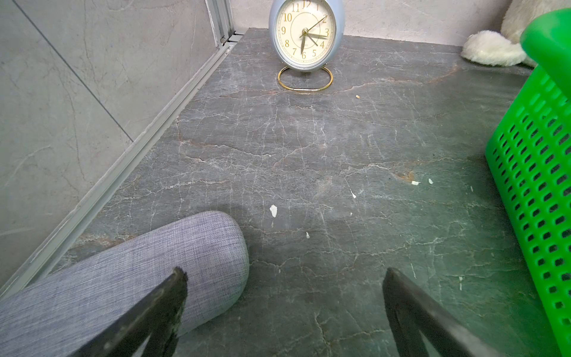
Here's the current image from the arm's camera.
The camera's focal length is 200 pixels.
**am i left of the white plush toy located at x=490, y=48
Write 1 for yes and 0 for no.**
1

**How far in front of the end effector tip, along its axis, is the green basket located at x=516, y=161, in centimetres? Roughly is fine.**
About 7cm along the axis.

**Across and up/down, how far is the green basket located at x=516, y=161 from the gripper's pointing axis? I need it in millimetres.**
You'd move 172mm to the right and 26mm up.

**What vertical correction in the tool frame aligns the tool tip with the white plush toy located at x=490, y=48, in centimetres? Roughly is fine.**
Shift 10cm up.

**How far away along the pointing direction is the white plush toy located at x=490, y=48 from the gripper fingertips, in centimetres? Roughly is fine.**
24cm more.

